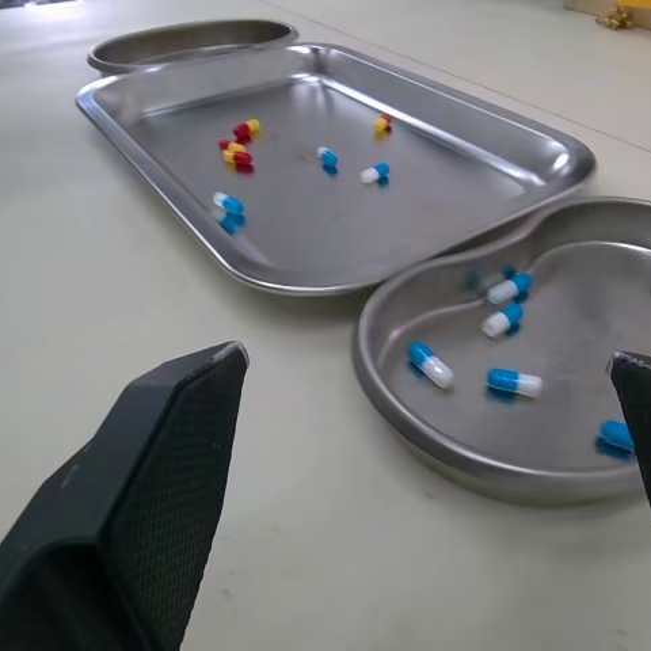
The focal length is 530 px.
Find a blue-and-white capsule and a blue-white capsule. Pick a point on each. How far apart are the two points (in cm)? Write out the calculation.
Blue-and-white capsule: at (421, 356), depth ≈ 19.3 cm
Blue-white capsule: at (507, 380), depth ≈ 18.7 cm
Offset across the image ≈ 3.2 cm
Depth offset = 19.3 - 18.7 = 0.6 cm
Straight-line distance = sqrt(offset across the image^2 + depth offset^2) = sqrt(3.2^2 + 0.6^2) = 3.3 cm
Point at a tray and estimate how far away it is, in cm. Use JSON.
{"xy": [640, 277], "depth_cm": 23.4}
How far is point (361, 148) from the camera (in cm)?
34.3
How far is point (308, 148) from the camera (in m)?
0.344
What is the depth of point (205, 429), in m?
0.079
